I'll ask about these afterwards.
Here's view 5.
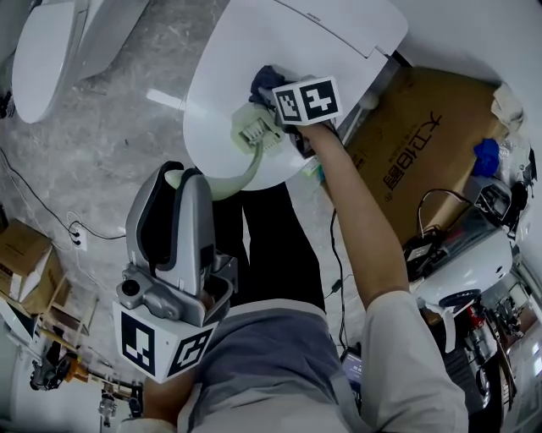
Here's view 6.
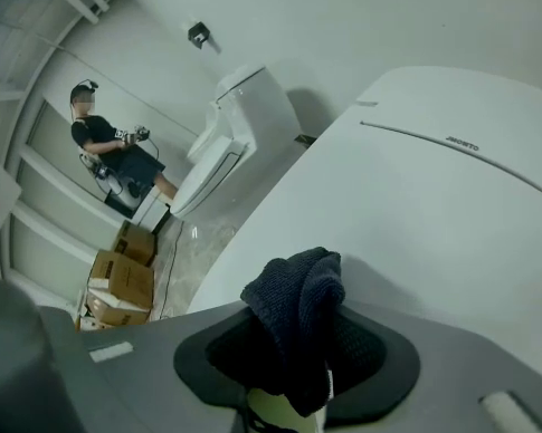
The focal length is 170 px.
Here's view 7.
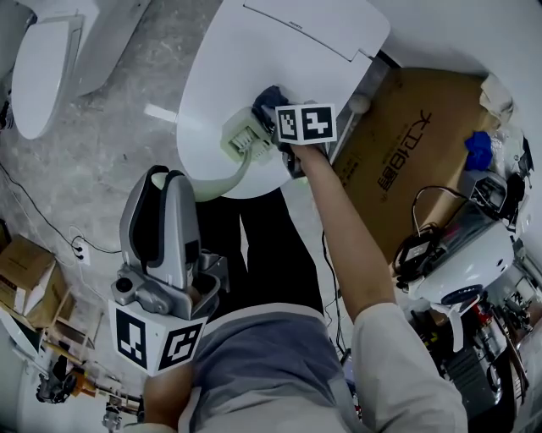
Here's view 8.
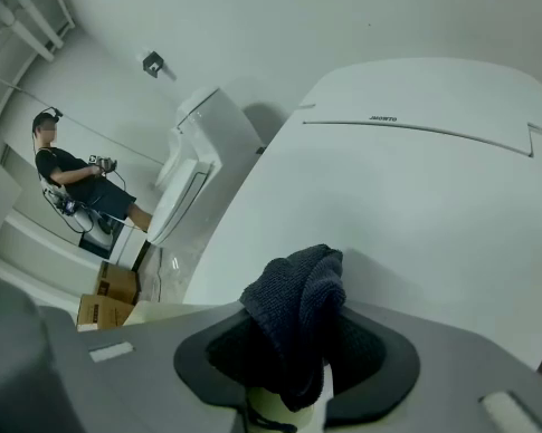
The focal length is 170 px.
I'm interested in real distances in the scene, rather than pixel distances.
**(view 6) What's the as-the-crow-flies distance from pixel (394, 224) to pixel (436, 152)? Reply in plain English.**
Measured point to point, pixel (394, 224) and pixel (436, 152) are 88mm apart.

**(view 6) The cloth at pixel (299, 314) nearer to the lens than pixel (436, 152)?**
Yep.

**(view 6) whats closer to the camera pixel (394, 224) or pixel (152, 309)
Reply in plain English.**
Of pixel (394, 224) and pixel (152, 309), the camera is closer to pixel (394, 224).

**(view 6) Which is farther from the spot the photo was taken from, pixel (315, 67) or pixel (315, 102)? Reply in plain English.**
Of the two, pixel (315, 67) and pixel (315, 102), the farther is pixel (315, 102).

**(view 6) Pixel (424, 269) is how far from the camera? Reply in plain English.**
The camera is separated from pixel (424, 269) by 85mm.

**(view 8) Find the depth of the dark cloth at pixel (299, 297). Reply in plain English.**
The camera is separated from the dark cloth at pixel (299, 297) by 90mm.

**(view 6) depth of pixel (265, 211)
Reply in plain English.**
Seen from the camera, pixel (265, 211) lies at a depth of 235mm.

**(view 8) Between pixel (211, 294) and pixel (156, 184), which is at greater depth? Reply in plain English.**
Of pixel (211, 294) and pixel (156, 184), the more distant from the viewpoint is pixel (156, 184).

